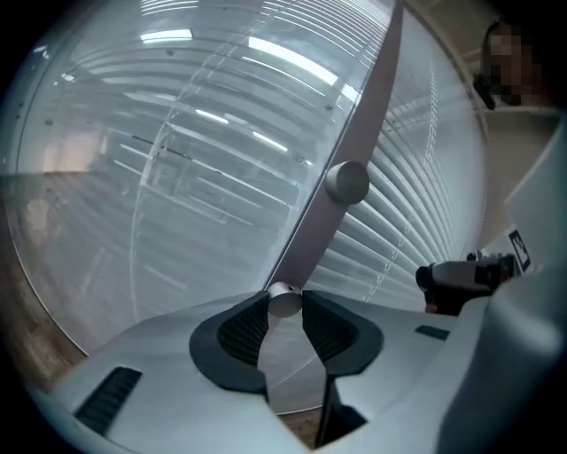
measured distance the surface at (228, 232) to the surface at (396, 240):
22 cm.
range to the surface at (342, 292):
16 cm.
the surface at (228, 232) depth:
11 cm.
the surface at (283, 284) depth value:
10 cm.
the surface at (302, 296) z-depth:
9 cm.
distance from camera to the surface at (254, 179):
10 cm.
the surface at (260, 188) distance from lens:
11 cm.
